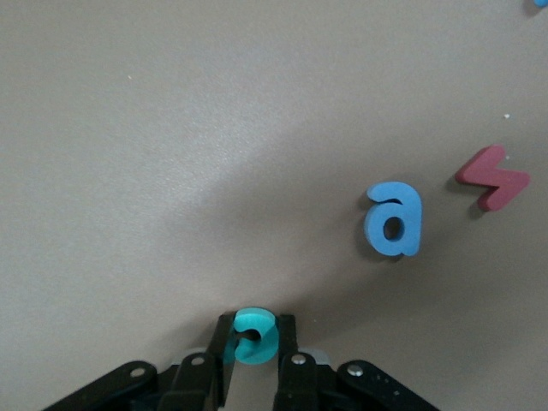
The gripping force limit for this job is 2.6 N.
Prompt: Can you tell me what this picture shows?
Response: A black two-fingered gripper has a teal character-shaped piece between its fingertips over a plain grey surface, with a blue letter a, a red zigzag-shaped letter and part of another blue object to the right.

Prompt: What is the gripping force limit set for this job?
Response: The gripping force limit is 2.6 N.

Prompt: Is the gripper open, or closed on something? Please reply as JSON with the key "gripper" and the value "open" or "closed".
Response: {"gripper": "closed"}

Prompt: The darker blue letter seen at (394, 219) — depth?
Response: 15.4 cm

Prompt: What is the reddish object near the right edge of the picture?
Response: A red, zigzag-shaped toy letter

